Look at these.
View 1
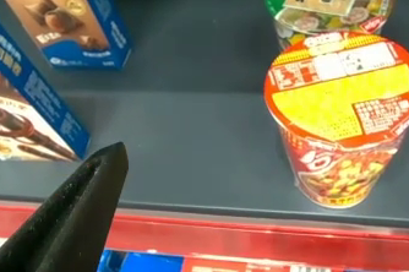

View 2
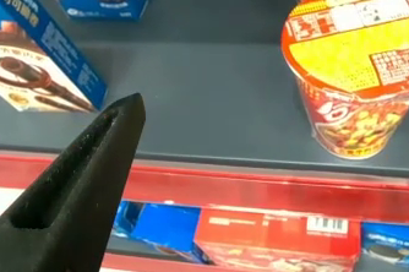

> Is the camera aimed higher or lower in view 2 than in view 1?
lower
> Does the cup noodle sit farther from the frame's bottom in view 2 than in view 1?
yes
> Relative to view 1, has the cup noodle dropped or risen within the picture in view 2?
risen
